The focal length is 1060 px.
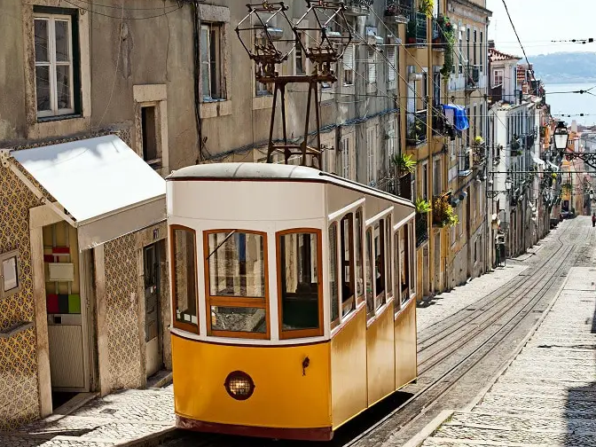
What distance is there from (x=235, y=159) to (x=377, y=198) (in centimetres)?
661

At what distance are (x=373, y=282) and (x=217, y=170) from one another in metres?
2.33

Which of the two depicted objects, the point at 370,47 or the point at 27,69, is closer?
the point at 27,69

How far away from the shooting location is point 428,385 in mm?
15363

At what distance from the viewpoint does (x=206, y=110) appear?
1577 centimetres

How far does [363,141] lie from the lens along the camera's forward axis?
2632cm

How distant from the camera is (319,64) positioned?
14.0m

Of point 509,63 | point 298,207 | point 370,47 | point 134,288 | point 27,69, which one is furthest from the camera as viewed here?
point 509,63

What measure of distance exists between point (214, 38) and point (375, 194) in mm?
6929

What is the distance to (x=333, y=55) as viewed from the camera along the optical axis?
1342 centimetres

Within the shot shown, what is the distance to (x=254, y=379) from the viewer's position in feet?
30.2

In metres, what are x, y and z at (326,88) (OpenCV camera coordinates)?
(0.63, -2.95, 23.16)

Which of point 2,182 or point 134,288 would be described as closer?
point 2,182

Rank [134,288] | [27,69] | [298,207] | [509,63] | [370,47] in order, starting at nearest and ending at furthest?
[298,207], [27,69], [134,288], [370,47], [509,63]

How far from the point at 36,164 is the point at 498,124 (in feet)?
138

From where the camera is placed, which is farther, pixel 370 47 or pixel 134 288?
pixel 370 47

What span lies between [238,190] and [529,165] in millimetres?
57235

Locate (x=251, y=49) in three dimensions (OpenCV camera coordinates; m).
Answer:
(-0.79, -2.97, 18.09)

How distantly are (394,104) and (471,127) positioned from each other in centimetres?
1327

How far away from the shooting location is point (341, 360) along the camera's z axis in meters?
9.59

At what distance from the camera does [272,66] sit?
1345 cm

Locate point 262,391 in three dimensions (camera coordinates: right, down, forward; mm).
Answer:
(-312, 1458, 9210)

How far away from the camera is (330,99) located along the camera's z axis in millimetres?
23331
